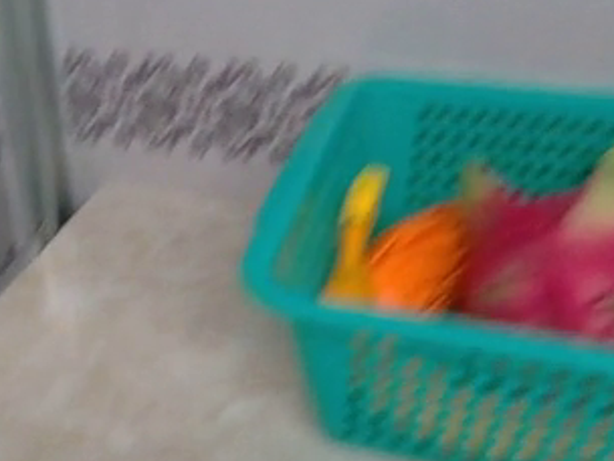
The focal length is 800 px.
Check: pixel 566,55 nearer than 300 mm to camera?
no
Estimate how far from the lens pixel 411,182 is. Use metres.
Close to 0.530 m.
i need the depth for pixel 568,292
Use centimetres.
36.0 cm from the camera.
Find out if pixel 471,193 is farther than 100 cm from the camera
no
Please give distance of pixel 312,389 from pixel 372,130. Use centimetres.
~20.6 cm
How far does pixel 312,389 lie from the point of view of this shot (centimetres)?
Around 36.3 cm.
